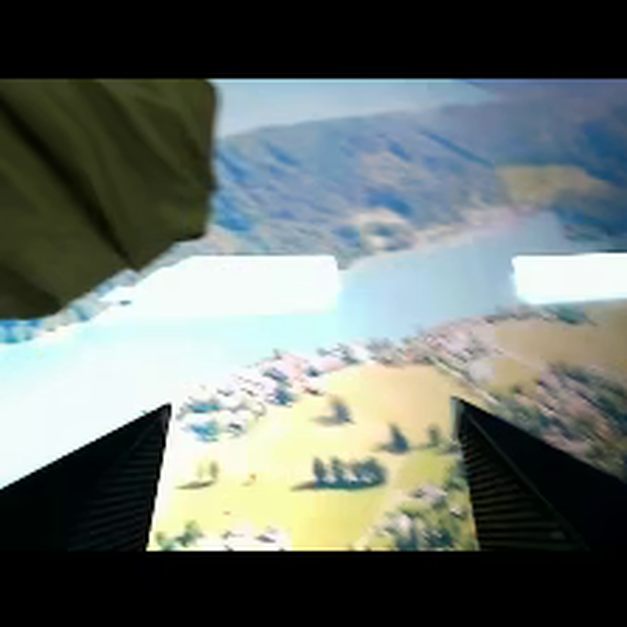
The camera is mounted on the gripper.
3D distance between pixel [364, 459] and pixel [350, 260]: 15.1cm.
depth reading for pixel [395, 164]: 57.1cm.
range to pixel [364, 459]: 46.2cm.
measured depth of pixel [350, 260]: 51.6cm.
pixel [392, 305] vs pixel [161, 268] farther: Pixel [392, 305].
